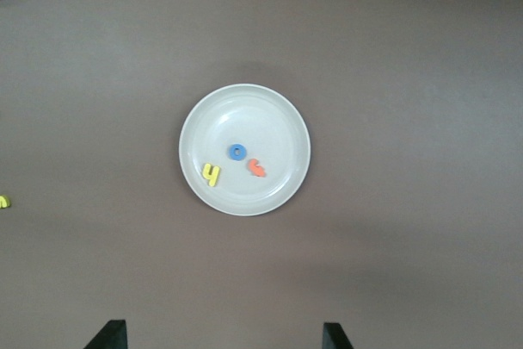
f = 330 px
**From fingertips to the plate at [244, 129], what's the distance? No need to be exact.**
around 16 inches

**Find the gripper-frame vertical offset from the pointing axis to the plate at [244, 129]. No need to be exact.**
up by 5 inches

